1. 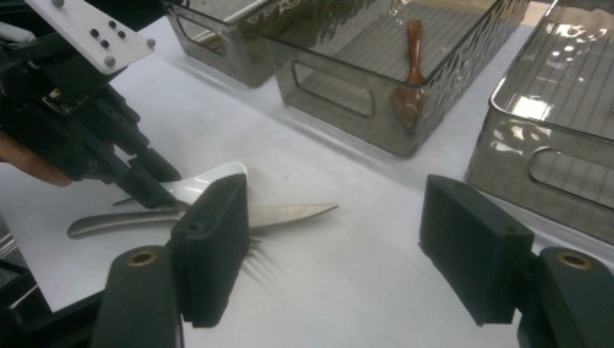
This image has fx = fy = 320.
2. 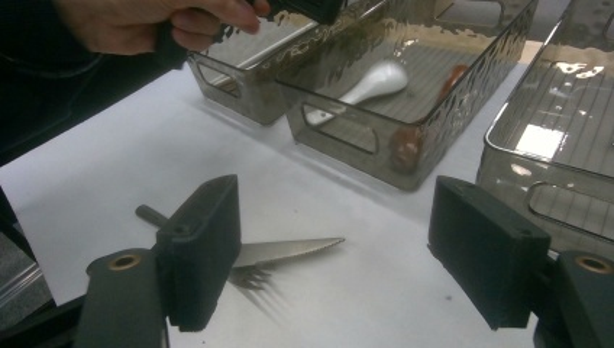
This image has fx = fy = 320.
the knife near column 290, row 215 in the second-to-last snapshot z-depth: 237mm
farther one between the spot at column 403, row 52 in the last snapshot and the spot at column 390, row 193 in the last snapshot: the spot at column 403, row 52 in the last snapshot
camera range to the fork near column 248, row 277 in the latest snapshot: 249mm
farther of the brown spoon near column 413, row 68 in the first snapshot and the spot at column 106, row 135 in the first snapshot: the brown spoon near column 413, row 68 in the first snapshot
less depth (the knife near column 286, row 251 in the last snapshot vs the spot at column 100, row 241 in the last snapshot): the knife near column 286, row 251 in the last snapshot
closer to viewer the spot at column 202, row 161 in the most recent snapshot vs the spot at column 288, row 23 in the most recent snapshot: the spot at column 202, row 161 in the most recent snapshot
